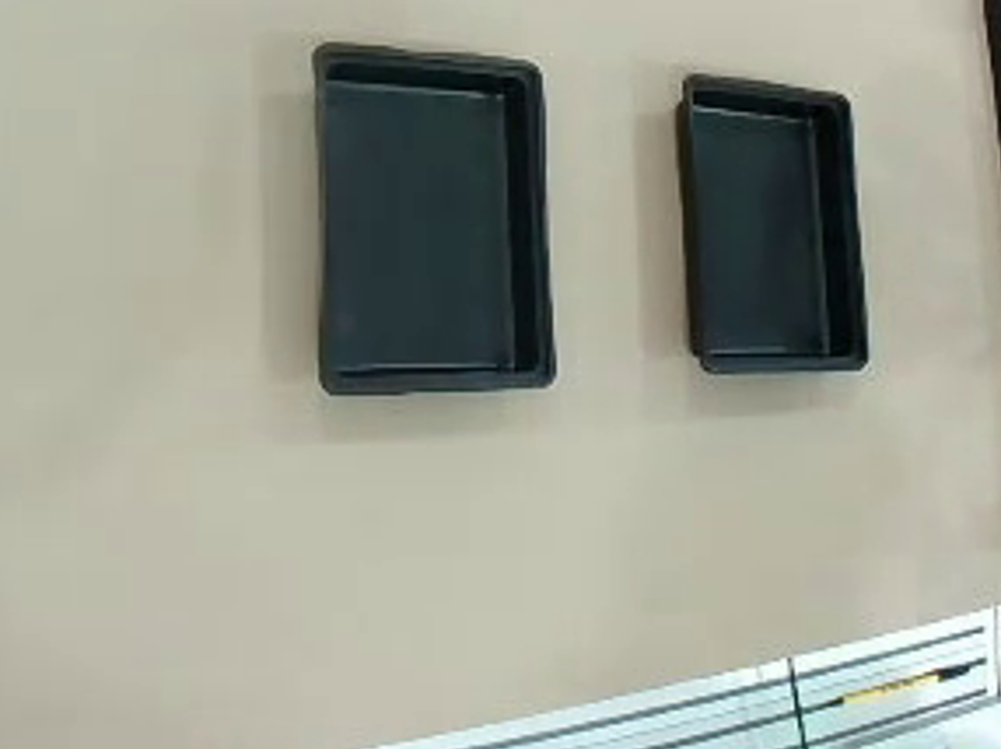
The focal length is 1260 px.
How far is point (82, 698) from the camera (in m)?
0.612
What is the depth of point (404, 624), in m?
0.702
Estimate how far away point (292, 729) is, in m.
0.669
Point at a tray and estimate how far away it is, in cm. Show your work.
Location: (428, 141)
Endpoints: (325, 220), (545, 218)
Apparent size = √((545 − 325)² + (220 − 218)²) = 220 px
Physical size ≈ 12.8 cm
Depth = focal length × physical size / apparent size = 1260 × 12.8 / 220 = 73.3 cm
